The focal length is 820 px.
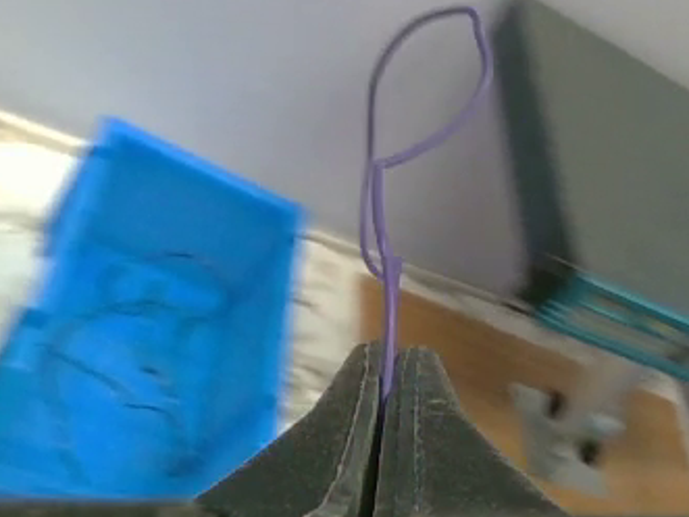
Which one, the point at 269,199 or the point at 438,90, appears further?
the point at 438,90

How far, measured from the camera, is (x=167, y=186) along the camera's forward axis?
58.4 cm

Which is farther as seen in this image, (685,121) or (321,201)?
(321,201)

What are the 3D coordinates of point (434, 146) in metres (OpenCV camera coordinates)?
(0.078, -0.096, 0.701)

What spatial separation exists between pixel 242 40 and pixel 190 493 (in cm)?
32.6

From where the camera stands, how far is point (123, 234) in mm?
614

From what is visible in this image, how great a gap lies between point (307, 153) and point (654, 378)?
516 mm

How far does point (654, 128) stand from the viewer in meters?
0.561

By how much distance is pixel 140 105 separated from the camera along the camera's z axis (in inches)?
26.20

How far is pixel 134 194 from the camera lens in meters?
0.587

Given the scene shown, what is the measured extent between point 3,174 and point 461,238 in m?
0.407

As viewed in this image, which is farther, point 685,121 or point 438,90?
point 438,90

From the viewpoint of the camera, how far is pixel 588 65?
0.571 metres

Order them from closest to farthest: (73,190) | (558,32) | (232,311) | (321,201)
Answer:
1. (73,190)
2. (558,32)
3. (232,311)
4. (321,201)

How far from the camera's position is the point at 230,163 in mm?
718

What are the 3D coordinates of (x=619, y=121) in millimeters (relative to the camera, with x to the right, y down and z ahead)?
(187, -93, 539)

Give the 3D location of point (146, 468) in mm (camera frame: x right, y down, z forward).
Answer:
(-127, 135, 542)

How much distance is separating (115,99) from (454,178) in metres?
0.294

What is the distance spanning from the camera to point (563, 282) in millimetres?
406

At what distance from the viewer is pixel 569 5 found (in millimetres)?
608

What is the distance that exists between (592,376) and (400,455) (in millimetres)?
631

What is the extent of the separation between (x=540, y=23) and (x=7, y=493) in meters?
0.447

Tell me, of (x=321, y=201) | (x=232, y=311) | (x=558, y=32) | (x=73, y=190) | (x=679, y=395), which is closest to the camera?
(x=73, y=190)
